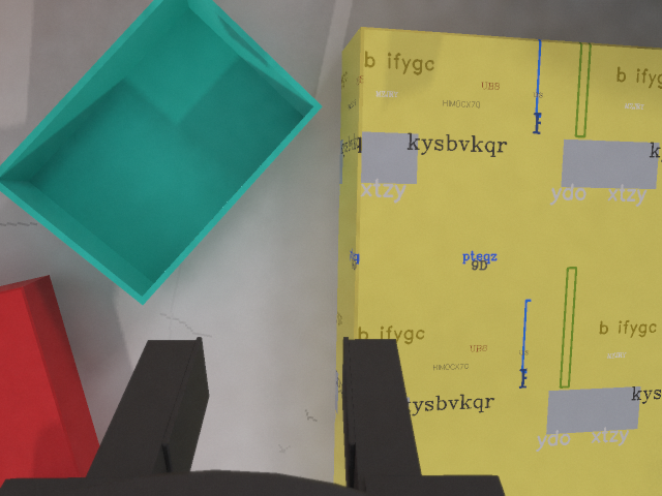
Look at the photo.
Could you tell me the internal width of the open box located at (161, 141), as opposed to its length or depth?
~43 mm.

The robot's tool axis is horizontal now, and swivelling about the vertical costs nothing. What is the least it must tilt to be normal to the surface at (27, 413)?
~90°.

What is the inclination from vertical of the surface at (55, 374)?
~1°.

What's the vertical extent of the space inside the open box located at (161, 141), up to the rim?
~20 mm.

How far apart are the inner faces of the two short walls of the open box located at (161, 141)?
~65 mm.

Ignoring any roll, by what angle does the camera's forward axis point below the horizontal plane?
~79°.

